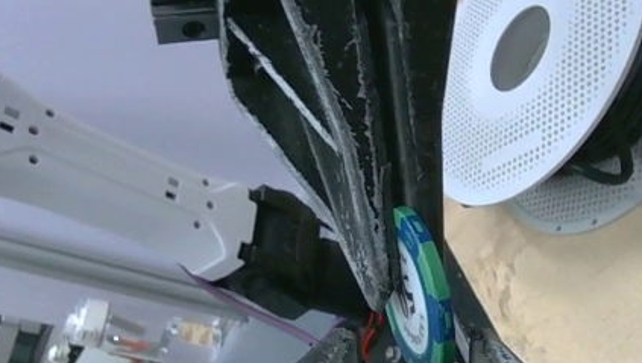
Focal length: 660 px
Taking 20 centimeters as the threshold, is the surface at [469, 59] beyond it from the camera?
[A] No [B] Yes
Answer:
[B]
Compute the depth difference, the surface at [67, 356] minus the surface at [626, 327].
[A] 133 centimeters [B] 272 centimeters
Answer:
[A]
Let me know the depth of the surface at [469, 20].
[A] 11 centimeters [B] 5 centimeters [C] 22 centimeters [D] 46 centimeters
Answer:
[D]
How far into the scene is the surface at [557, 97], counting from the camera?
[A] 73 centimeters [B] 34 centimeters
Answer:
[B]
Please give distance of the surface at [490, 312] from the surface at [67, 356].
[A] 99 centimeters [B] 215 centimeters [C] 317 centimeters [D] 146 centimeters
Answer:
[D]
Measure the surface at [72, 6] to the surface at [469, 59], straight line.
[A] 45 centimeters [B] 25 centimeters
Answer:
[A]
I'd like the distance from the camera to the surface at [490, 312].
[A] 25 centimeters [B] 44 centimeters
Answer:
[B]
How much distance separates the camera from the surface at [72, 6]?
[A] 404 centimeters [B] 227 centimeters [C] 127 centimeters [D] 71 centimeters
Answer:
[D]
